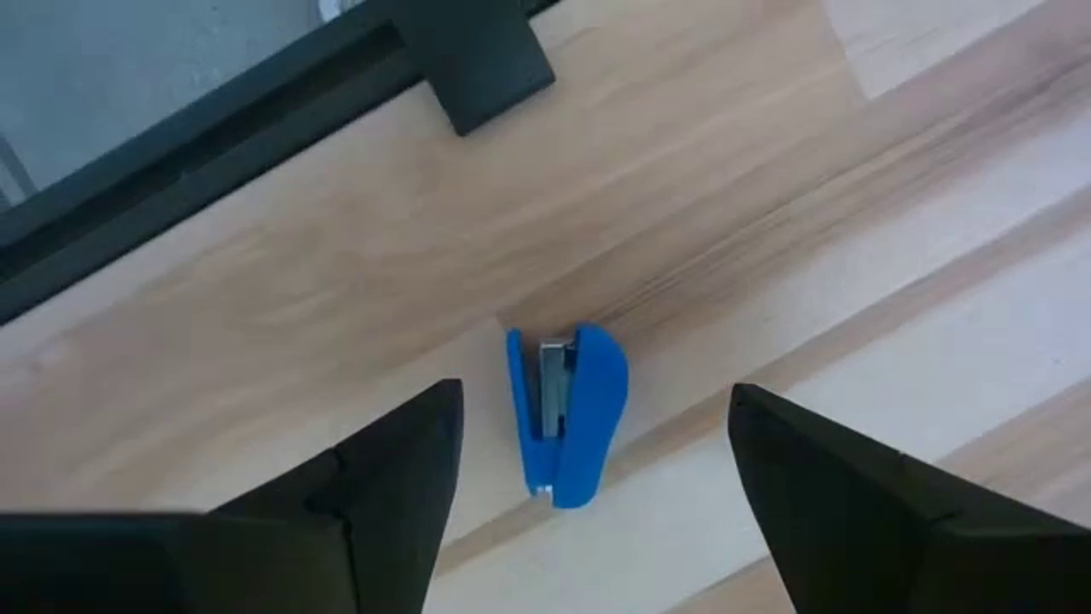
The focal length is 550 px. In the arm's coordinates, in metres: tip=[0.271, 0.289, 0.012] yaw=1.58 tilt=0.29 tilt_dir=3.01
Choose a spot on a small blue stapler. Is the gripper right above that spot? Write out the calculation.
Small blue stapler: at (568, 415)
Where the gripper would land: (594, 396)
Error right in the image ≈ -0.005 m
Error up in the image ≈ -0.004 m
Image right, in the arm's axes = (cos(yaw), sin(yaw)) = (cos(1.58), sin(1.58)) = (-0.009, 1.000)
Image up, in the arm's axes = (-sin(yaw), cos(yaw)) = (-1.000, -0.009)
Move = error right × image right + error up × image up = -0.005 × (-0.009, 1.000) + (-0.004) × (-1.000, -0.009) = (0.004, -0.005) m
New position = tip + move = (0.271, 0.289) + (0.004, -0.005) = (0.275, 0.284) m
Length of the move = √(0.004² + (-0.005)²) = 0.006 m
Lined up (within 0.02 m)? 0.006 < 0.02, so yes
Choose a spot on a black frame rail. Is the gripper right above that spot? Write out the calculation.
Black frame rail: at (256, 118)
Where the gripper would land: (594, 396)
Error right in the image ≈ -0.073 m
Error up in the image ≈ 0.060 m
Image right, in the arm's axes = (cos(yaw), sin(yaw)) = (cos(1.58), sin(1.58)) = (-0.009, 1.000)
Image up, in the arm's axes = (-sin(yaw), cos(yaw)) = (-1.000, -0.009)
Move = error right × image right + error up × image up = -0.073 × (-0.009, 1.000) + 0.060 × (-1.000, -0.009) = (-0.059, -0.074) m
New position = tip + move = (0.271, 0.289) + (-0.059, -0.074) = (0.212, 0.215) m
Length of the move = √((-0.059)² + (-0.074)²) = 0.095 m
Lined up (within 0.02 m)? 0.095 ≥ 0.02, so no
